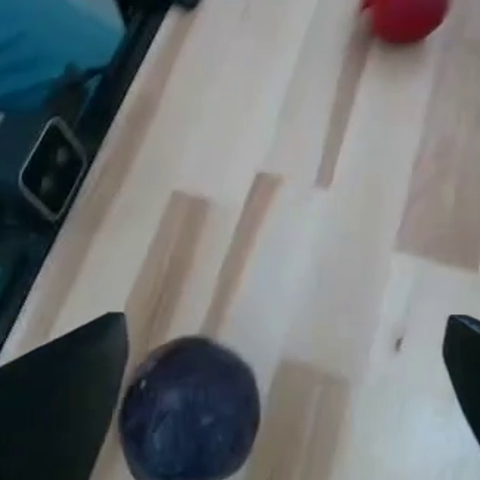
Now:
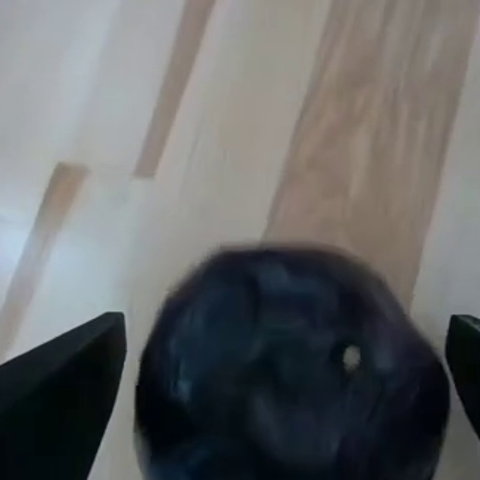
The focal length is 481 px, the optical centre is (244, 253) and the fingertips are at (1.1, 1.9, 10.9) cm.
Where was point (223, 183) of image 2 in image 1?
[372, 199]
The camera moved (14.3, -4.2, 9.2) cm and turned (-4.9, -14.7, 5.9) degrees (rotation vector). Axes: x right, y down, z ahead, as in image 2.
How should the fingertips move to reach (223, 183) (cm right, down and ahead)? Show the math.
Match in image 1: (372, 199)
Lens distortion: small
Without the rotation = (372, 199) rotated by (4.9, 14.7, -5.9) degrees = (511, 127)
Disparity in x = 511 - 223 = 288 px
Pixels from centre = 511 - 244 = 267 px
Depth = (focal length * move right - pixels from centre * move ahead) / disparity = (481 * 14.3 - 267 * 9.2) / 288 = (6878.3 - 2456.4) / 288 = 4421.9 / 288 = 15.4 cm
Right of the camera = (x - centre x) * depth / focal length = (223 - 244) * 15.4 / 481 = -0.7 cm
Down from the camera = (y - centre y) * depth / focal length = (183 - 253) * 15.4 / 481 = -2.2 cm
Offset = (right, down, depth) - fingertips = (-0.7, -2.2, 15.4) - (1.1, 1.9, 10.9) = (-1.8, -4.1, 4.5) cm
Would the fingertips close on that exact spot? no
